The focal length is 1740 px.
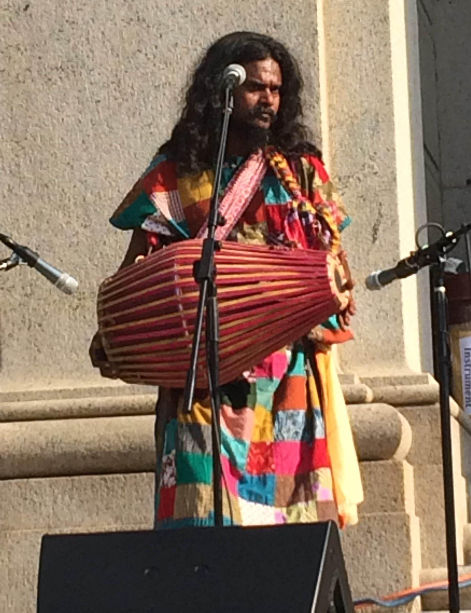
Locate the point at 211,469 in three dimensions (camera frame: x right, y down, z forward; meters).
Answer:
(-0.07, 0.45, 4.84)

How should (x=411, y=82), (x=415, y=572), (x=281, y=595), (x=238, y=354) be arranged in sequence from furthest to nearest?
1. (x=411, y=82)
2. (x=415, y=572)
3. (x=238, y=354)
4. (x=281, y=595)

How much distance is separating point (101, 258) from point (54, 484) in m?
0.94

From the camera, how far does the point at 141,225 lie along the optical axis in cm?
518

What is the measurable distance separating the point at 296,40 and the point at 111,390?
157 cm

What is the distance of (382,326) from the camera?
674 centimetres

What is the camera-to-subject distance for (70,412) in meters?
6.67

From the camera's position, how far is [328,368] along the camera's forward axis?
5094 millimetres

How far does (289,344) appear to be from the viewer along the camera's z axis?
499 cm

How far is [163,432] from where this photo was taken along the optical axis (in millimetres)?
5031

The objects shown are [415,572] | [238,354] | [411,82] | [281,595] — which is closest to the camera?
[281,595]

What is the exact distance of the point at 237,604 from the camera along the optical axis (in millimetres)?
3678

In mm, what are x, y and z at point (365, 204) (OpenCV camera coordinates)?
(509, -401, 6844)

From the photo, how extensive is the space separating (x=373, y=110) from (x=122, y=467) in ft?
5.75

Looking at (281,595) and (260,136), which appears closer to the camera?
(281,595)

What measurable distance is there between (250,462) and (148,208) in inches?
32.4

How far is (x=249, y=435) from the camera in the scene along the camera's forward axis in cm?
492

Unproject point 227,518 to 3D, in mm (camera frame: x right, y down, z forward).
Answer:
(-23, 580, 4777)

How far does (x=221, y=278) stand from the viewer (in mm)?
4789

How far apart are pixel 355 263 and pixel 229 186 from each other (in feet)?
5.83

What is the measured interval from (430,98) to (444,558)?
3.21 meters

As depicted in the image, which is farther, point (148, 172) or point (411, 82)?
point (411, 82)
